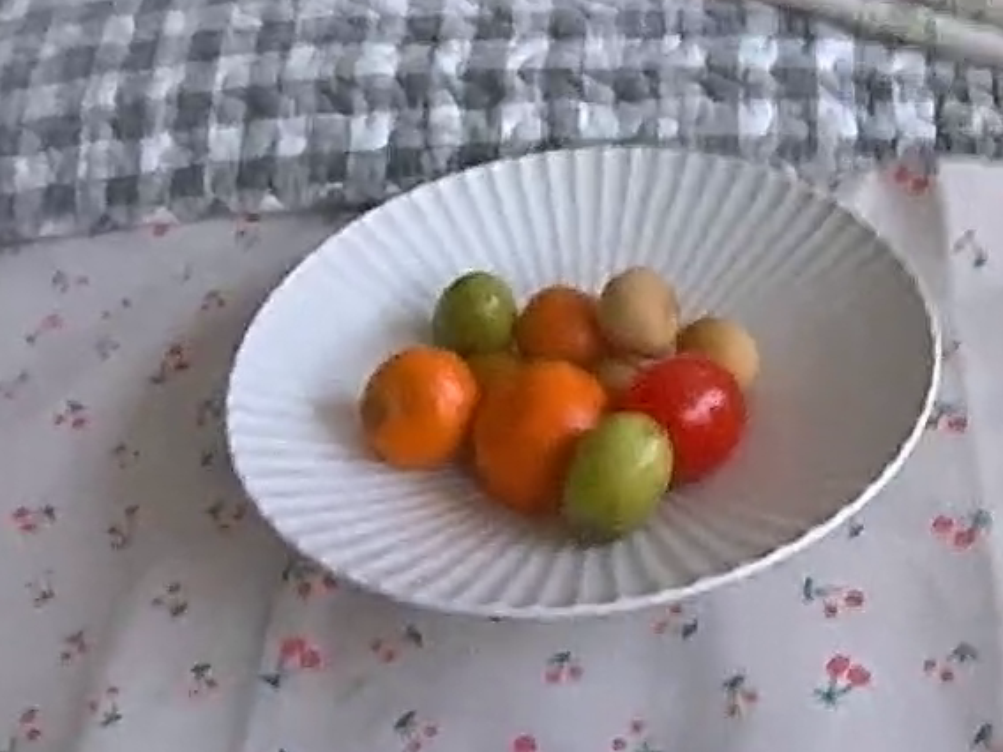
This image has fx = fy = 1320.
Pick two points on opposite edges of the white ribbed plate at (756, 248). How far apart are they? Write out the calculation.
True size ≈ 21.0 cm
Edge pixels: (230, 440), (932, 323)
Size in pixels = sqrt((932 - 230)^2 + (440 - 323)^2) = 712 px
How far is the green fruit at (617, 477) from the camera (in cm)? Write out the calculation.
True size ≈ 3.6 cm
Edge pixels: (594, 541), (641, 415)
Size in pixels = sqrt((641 - 594)^2 + (541 - 415)^2) = 134 px
Distance from the camera = focal length * true size / size in pixels = 1320 * 3.6 / 134 = 35.5 cm
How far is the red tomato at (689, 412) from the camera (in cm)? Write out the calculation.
True size ≈ 3.3 cm
Edge pixels: (656, 364), (723, 461)
Size in pixels = sqrt((723 - 656)^2 + (461 - 364)^2) = 118 px
Distance from the camera = focal length * true size / size in pixels = 1320 * 3.3 / 118 = 36.9 cm
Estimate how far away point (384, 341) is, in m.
0.42
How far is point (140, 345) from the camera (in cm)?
46.2
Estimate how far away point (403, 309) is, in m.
0.43
